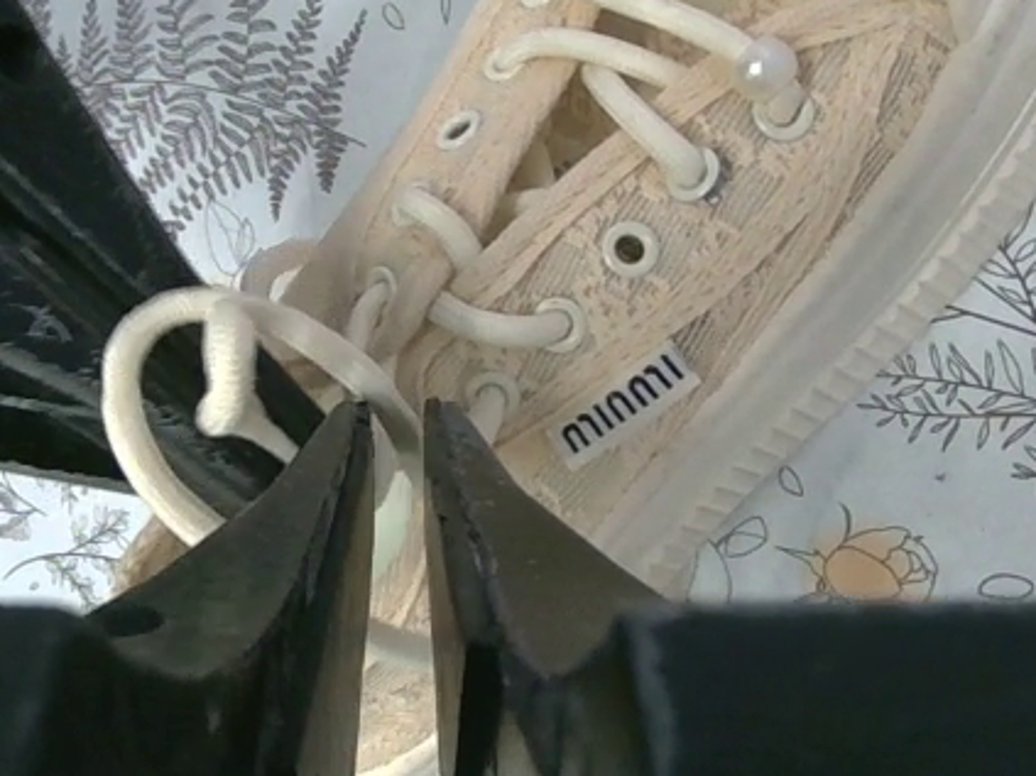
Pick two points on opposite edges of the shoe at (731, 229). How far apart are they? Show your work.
Real size ≈ 9.7 cm
Endpoints: (479, 4), (882, 364)
Size in the image = √((882 − 479)² + (364 − 4)²) = 540 px
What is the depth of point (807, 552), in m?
0.20
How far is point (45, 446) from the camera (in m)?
0.17
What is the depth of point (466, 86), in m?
0.19
